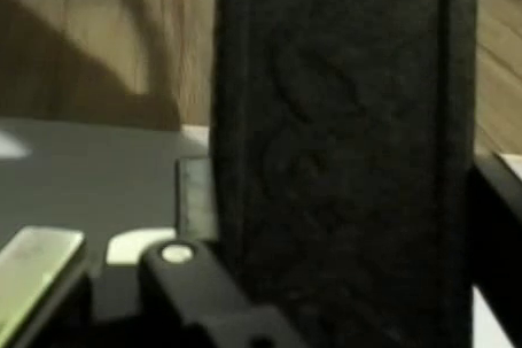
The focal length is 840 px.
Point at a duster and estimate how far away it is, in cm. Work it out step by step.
Location: (342, 89)
Endpoints: (209, 146), (474, 150)
Apparent span = sqrt((474 - 209)**2 + (150 - 146)**2) = 265 px
Physical span ~ 5.0 cm
Distance from the camera = focal length * physical span / apparent span = 840 * 5.0 / 265 = 15.8 cm
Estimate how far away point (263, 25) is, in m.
0.165
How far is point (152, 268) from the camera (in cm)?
11.9
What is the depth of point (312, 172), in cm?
16.1
